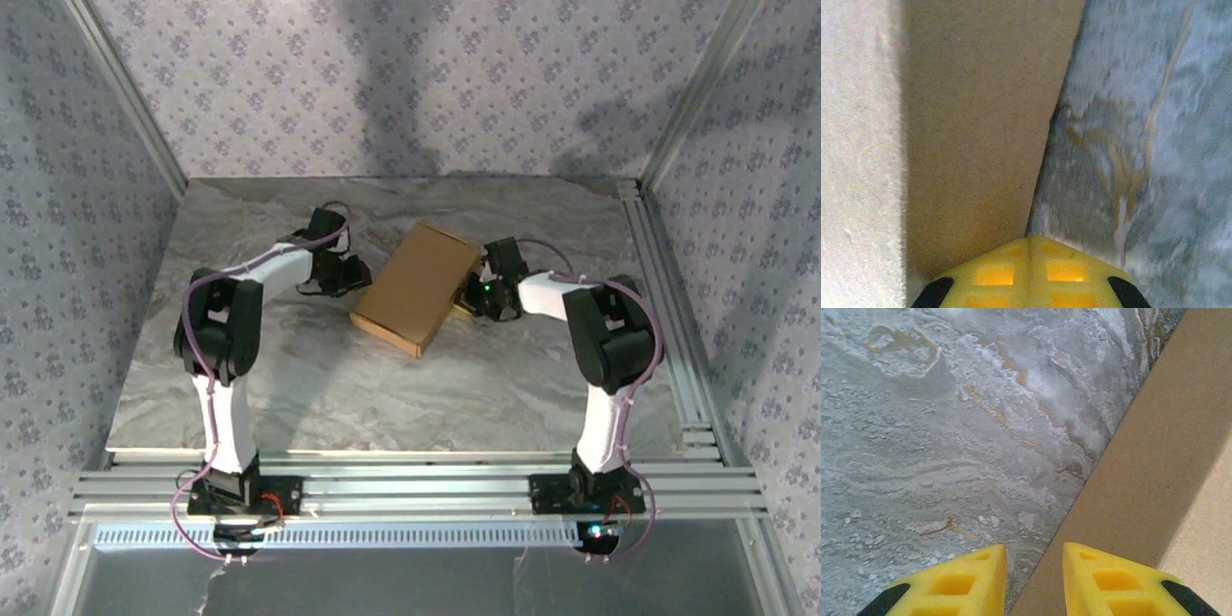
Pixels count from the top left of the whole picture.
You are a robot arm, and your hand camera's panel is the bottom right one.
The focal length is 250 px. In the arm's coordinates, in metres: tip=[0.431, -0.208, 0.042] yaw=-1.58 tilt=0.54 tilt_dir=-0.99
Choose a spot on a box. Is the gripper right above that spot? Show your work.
Box: pixel (1155, 468)
Where the gripper would land: (1008, 531)
Gap right in the image ≈ 0.048 m
Gap up in the image ≈ 0.031 m
Image right, in the arm's axes = (cos(yaw), sin(yaw)) = (cos(-1.58), sin(-1.58)) = (-0.009, -1.000)
Image up, in the arm's axes = (-sin(yaw), cos(yaw)) = (1.000, -0.009)
Move = gap right · image right + gap up · image up = 0.048 · (-0.009, -1.000) + 0.031 · (1.000, -0.009) = (0.031, -0.048) m
Target = tip + move = (0.431, -0.208) + (0.031, -0.048) = (0.462, -0.256) m
Distance to move = √(0.031² + (-0.048)²) = 0.057 m
Lined up (within 0.02 m)? 0.057 ≥ 0.02, so no
